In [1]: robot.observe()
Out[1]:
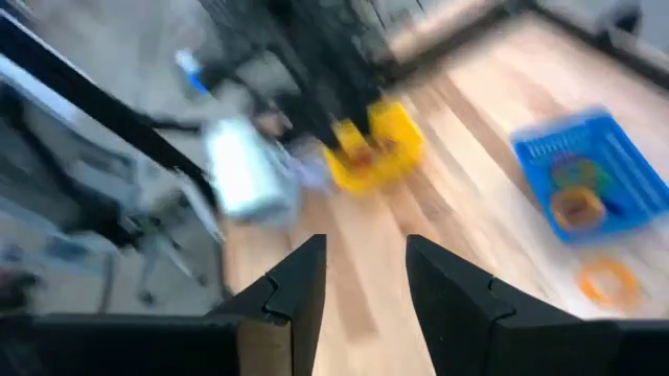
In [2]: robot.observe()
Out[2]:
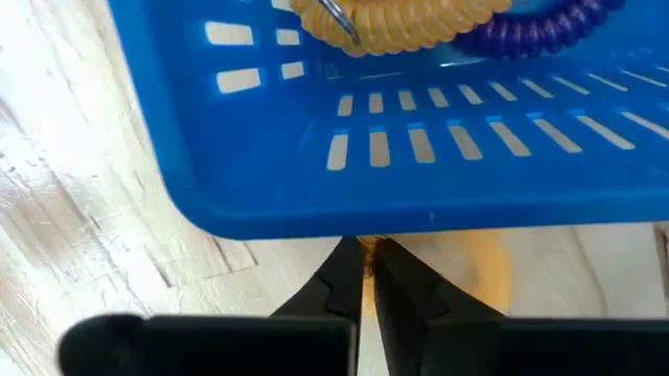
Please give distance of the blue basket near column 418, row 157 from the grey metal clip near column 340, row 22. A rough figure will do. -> roughly 44 millimetres
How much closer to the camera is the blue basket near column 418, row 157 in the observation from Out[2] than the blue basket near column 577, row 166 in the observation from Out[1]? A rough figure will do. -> 406 millimetres
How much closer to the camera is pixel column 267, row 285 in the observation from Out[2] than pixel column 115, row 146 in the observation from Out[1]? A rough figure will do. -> 1518 millimetres
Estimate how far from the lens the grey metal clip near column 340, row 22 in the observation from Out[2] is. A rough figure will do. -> roughly 75 millimetres
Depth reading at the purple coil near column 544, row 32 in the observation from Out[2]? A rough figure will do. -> roughly 74 millimetres
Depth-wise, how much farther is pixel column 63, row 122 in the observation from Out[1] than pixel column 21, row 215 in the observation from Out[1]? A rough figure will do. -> roughly 258 millimetres
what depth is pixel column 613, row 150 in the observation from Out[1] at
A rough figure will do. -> roughly 420 millimetres
